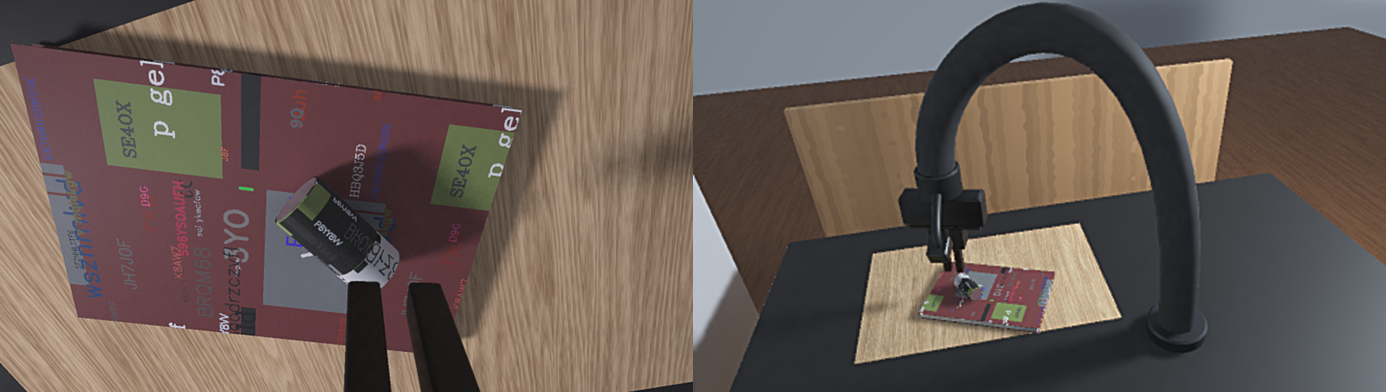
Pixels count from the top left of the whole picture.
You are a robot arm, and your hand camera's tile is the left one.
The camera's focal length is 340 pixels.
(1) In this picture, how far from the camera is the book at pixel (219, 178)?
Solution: Around 0.152 m.
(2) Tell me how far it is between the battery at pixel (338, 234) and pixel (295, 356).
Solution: Around 0.115 m.
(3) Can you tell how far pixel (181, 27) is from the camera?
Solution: Around 0.138 m.
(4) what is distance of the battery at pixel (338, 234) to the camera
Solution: Around 0.134 m.
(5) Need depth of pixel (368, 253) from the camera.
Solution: Around 0.139 m.
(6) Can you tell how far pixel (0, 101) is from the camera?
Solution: Around 0.151 m.
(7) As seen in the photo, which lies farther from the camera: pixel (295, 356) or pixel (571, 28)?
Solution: Pixel (295, 356).
